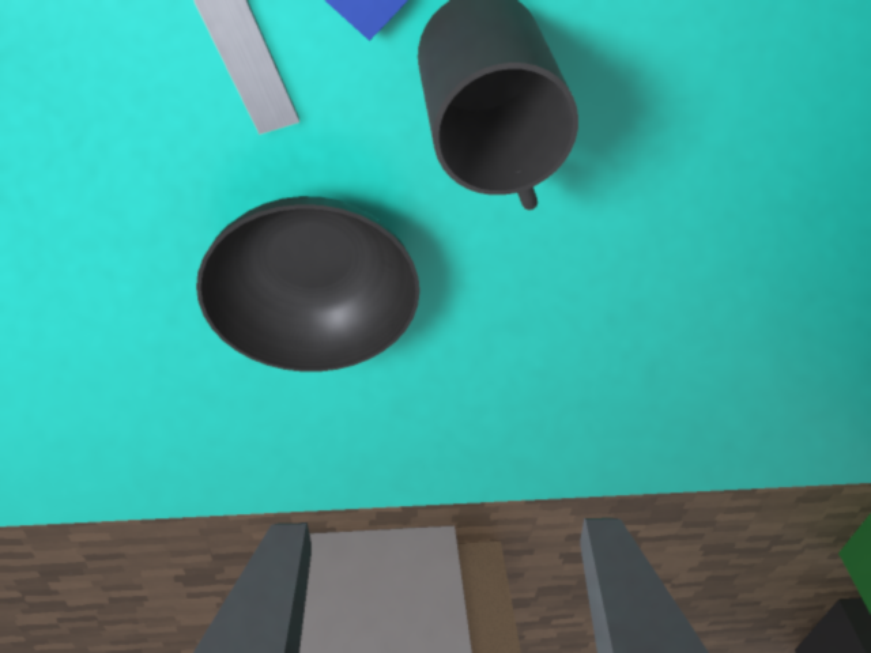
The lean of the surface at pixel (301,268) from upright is 90°.
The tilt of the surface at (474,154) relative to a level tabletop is 90°.
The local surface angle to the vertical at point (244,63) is 90°.
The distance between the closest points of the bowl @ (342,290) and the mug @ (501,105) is 7.2 centimetres.
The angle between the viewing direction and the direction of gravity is 44°.
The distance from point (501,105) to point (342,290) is 18.1 centimetres.
